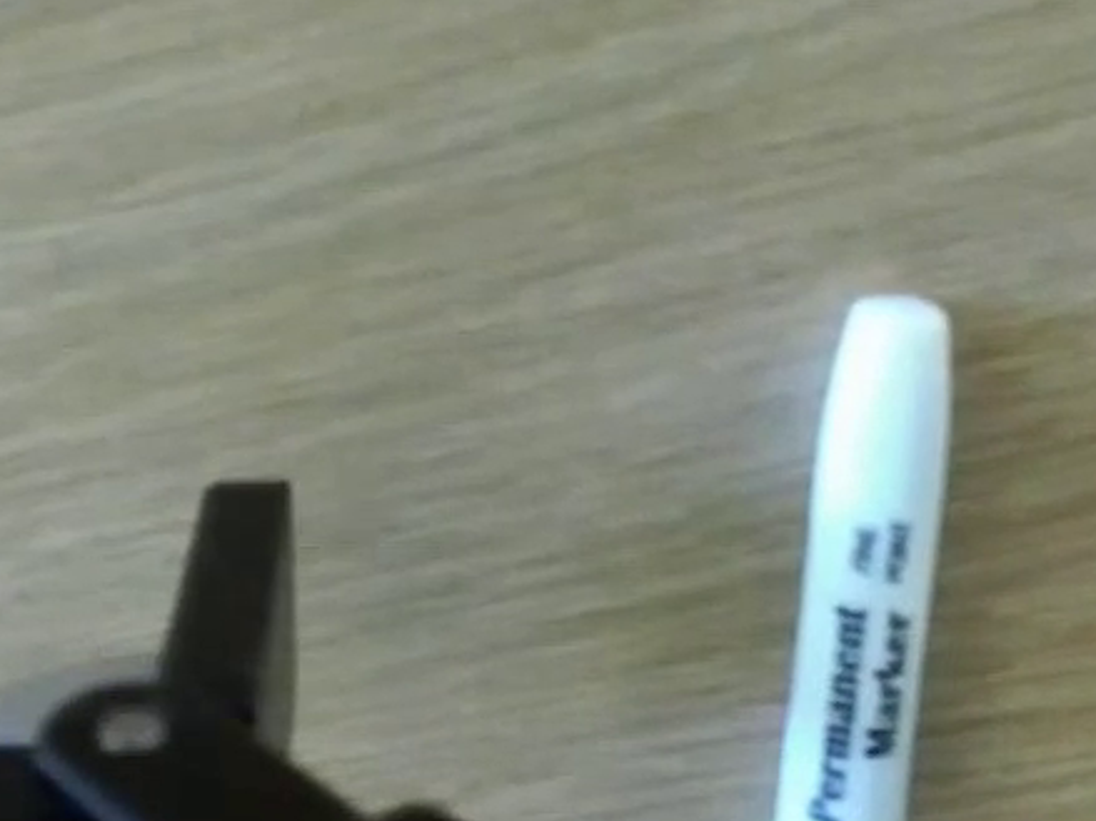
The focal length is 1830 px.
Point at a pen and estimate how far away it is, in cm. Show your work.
Position in the image: (867, 622)
Edges: (798, 617), (927, 632)
Size in the image = √((927 - 798)² + (632 - 617)²) = 130 px
Actual size ≈ 1.2 cm
Distance = focal length · actual size / size in the image = 1830 · 1.2 / 130 = 16.9 cm
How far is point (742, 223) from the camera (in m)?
0.167
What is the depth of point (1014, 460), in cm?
17.7
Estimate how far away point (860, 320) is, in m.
0.166
